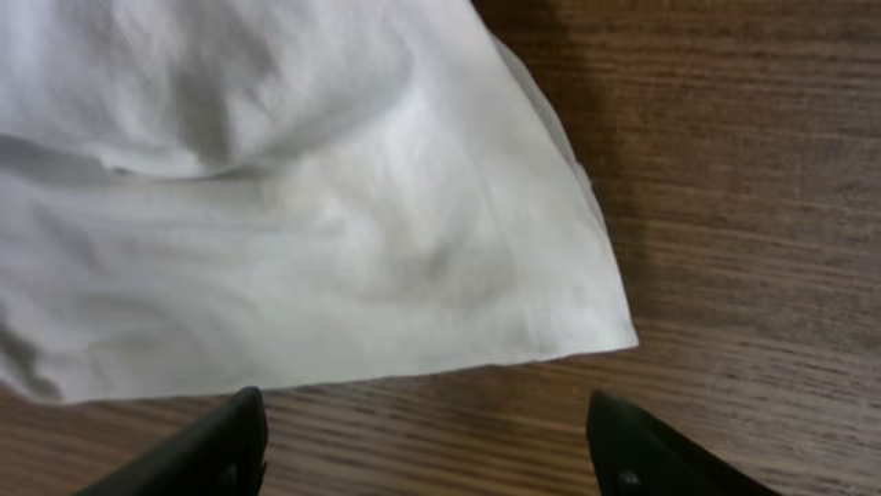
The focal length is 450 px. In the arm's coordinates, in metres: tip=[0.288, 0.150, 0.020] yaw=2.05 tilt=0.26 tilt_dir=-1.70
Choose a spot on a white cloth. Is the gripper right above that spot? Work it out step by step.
White cloth: at (300, 211)
Where the gripper would land: (461, 341)
Gap right in the image ≈ -0.045 m
Gap up in the image ≈ 0.035 m
Image right, in the arm's axes = (cos(yaw), sin(yaw)) = (cos(2.05), sin(2.05)) = (-0.461, 0.887)
Image up, in the arm's axes = (-sin(yaw), cos(yaw)) = (-0.887, -0.461)
Move = gap right × image right + gap up × image up = -0.045 × (-0.461, 0.887) + 0.035 × (-0.887, -0.461) = (-0.010, -0.056) m
Target = tip + move = (0.288, 0.150) + (-0.010, -0.056) = (0.278, 0.094) m
Length of the move = √((-0.010)² + (-0.056)²) = 0.057 m
Lined up (within 0.02 m)? 0.057 ≥ 0.02, so no
